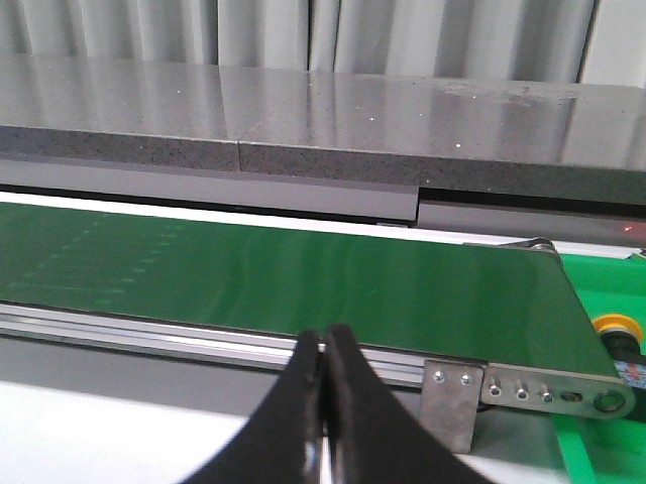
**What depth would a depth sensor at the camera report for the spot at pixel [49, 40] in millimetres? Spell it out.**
One thousand two hundred ninety millimetres

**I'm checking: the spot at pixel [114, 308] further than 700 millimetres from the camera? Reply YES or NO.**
NO

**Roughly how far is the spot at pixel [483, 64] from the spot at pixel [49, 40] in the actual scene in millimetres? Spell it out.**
One thousand eighty-five millimetres

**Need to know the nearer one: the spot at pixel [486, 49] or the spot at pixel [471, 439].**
The spot at pixel [471, 439]

